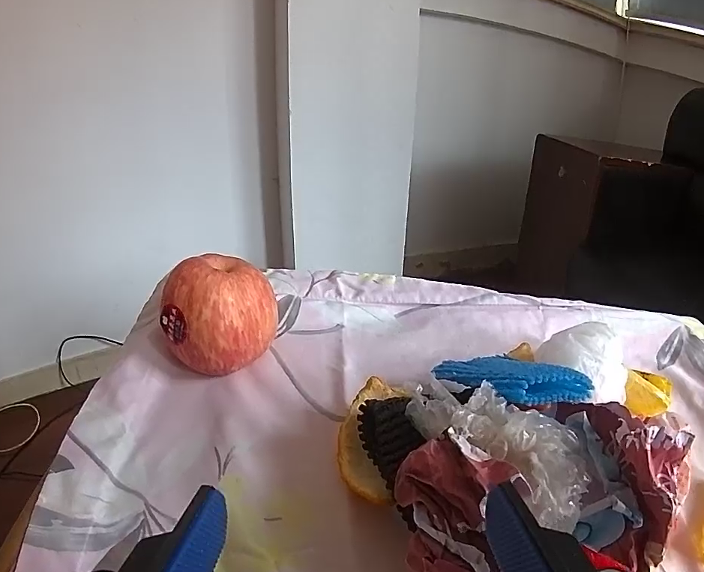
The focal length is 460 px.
> depth of the surface at (335, 228)
Round it.
about 40 inches
> depth of the surface at (387, 414)
Round it.
about 9 inches
> depth of the surface at (466, 408)
Round it.
about 8 inches
